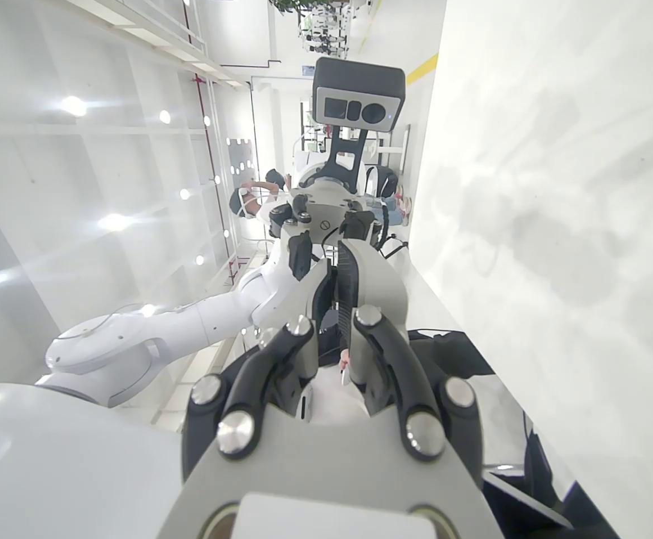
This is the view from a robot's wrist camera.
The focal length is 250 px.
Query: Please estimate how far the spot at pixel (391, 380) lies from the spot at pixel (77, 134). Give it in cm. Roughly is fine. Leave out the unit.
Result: 540
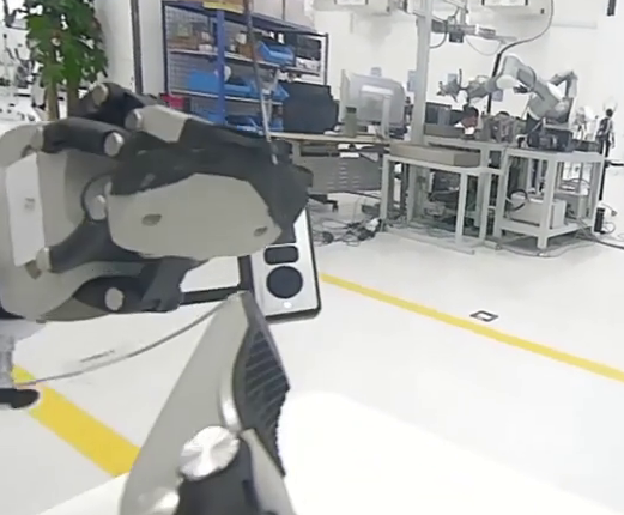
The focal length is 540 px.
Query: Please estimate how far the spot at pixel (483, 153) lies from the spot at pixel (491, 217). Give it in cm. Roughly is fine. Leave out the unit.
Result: 49
